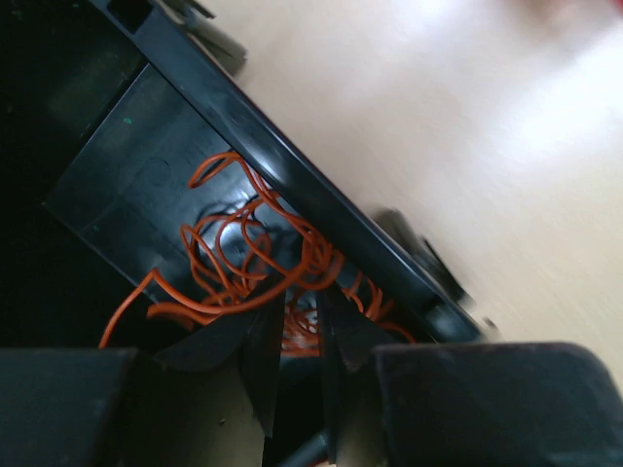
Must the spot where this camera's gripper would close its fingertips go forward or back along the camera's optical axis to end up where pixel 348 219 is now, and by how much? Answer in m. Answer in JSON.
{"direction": "back", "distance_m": 0.066}

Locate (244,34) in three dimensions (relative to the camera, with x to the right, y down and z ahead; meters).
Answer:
(-0.026, -0.076, 0.141)

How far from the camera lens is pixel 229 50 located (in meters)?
0.13

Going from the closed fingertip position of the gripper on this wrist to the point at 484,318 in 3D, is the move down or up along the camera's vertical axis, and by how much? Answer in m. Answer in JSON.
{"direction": "down", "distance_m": 0.020}

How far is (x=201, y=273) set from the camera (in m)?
0.17

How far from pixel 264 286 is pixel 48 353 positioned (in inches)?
3.62

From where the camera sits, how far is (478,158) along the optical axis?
0.15 m

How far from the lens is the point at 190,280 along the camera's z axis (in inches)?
6.87

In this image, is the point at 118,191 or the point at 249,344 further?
the point at 118,191

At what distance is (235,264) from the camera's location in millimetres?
167

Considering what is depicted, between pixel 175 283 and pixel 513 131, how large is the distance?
0.513 feet

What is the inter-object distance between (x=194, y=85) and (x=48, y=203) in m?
0.13

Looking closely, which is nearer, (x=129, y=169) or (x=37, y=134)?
(x=37, y=134)

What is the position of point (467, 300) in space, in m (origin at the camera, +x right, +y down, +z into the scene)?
(0.068, 0.027, 0.169)

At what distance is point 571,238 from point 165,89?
175mm

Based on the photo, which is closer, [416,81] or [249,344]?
[249,344]

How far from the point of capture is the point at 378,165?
0.15 metres

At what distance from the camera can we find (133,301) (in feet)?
0.56

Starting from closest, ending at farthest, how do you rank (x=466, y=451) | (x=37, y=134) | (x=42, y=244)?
1. (x=466, y=451)
2. (x=37, y=134)
3. (x=42, y=244)

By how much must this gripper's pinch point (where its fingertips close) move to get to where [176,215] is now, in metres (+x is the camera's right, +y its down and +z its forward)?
(-0.054, -0.026, 0.016)

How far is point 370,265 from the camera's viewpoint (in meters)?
0.09

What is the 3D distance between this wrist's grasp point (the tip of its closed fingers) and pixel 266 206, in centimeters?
3.4

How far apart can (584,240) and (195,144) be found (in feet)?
0.54

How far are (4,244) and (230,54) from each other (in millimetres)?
111

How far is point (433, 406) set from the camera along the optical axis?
3.1 centimetres

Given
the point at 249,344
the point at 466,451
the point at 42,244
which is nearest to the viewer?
the point at 466,451

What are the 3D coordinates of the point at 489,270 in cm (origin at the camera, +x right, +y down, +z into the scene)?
(7.6, 1.4, 16.4)
